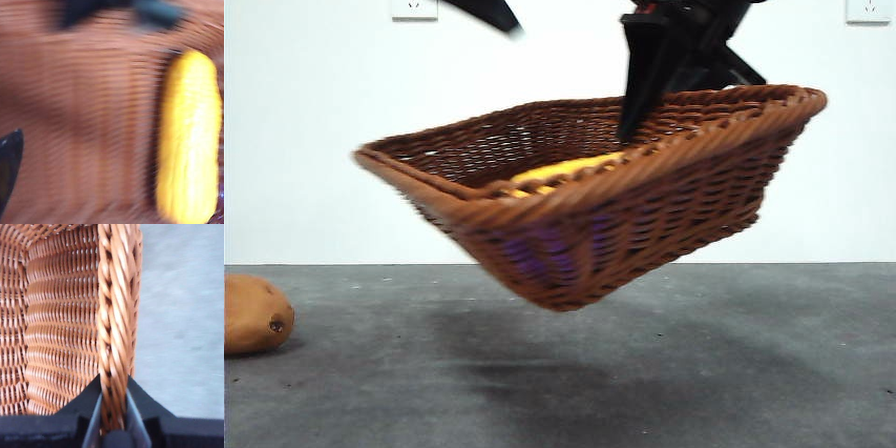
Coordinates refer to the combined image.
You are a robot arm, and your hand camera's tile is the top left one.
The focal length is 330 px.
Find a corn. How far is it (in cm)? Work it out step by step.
Location: (188, 138)
Edges: (158, 138), (219, 142)
Apparent span = √((219 − 158)² + (142 − 138)²) = 61 px
Physical span ≈ 5.1 cm
Distance = focal length × physical span / apparent span = 330 × 5.1 / 61 = 27.6 cm
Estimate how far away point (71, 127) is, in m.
0.274
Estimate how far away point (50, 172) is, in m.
0.266
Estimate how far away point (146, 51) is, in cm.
28.0
